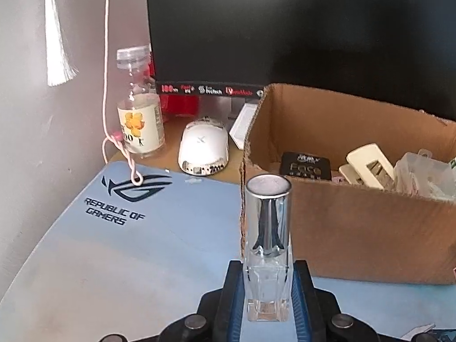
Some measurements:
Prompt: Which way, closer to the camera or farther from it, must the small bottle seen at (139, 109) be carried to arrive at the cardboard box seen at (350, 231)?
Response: Closer

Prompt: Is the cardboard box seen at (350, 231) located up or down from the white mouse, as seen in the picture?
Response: Down

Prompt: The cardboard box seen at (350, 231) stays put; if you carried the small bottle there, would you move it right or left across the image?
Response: Right

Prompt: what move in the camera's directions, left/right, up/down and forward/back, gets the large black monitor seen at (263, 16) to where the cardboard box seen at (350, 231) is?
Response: Right 0.060 metres, down 0.196 metres and back 0.043 metres

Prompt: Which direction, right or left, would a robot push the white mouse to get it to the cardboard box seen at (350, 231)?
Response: Right

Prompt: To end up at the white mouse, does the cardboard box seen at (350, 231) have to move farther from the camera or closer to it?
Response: Farther

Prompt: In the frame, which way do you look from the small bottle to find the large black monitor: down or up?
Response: Up

